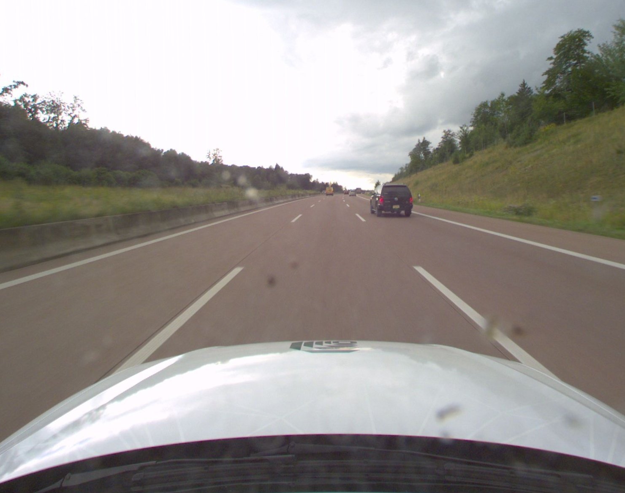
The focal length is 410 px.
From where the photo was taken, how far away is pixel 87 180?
5842 cm

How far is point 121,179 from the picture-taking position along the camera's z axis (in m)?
67.6

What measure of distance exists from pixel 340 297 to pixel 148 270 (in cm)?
414

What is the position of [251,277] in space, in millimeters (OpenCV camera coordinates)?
(-1059, 496, 7323)

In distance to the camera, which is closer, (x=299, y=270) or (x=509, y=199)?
(x=299, y=270)

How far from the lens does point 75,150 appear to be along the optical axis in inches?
2705

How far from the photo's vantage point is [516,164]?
4091 centimetres

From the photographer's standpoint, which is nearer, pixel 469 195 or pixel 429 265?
pixel 429 265

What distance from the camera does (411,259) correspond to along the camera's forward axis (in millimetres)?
8832

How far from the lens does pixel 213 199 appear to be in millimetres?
24127

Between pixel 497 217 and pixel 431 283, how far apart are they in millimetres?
15780

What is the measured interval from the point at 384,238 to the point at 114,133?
79.5 meters

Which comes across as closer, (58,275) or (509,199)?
(58,275)

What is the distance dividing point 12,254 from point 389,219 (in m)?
15.3

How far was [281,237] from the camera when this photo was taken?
13165mm

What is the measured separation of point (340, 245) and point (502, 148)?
178 ft

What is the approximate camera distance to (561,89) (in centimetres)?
5942

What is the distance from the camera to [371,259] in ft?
29.3

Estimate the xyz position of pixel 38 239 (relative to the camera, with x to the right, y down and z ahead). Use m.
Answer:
(-6.22, -0.19, 9.46)

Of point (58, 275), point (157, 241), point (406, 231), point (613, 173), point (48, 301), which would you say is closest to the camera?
point (48, 301)

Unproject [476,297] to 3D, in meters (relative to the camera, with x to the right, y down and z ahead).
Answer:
(2.24, 0.67, 5.71)

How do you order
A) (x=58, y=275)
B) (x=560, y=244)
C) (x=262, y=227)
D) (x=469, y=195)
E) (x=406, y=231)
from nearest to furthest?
1. (x=58, y=275)
2. (x=560, y=244)
3. (x=406, y=231)
4. (x=262, y=227)
5. (x=469, y=195)

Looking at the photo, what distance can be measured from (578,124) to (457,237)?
128 feet
